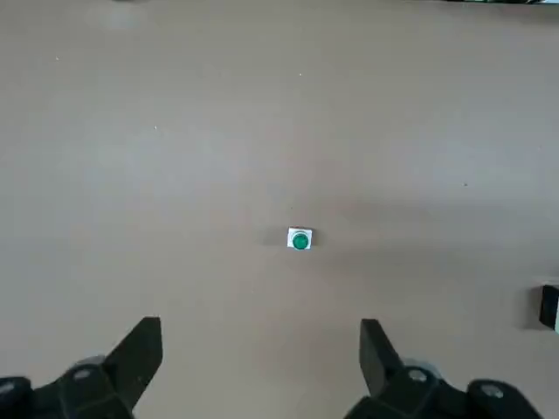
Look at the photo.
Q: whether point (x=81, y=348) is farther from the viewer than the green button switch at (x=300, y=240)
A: Yes
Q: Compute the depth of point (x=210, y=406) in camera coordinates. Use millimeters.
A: Around 617 mm
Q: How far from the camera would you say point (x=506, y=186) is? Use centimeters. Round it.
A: Around 58 cm
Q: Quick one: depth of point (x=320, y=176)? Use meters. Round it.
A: Around 0.58 m
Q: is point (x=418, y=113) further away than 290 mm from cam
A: Yes
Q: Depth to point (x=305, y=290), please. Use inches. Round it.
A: Around 23 in
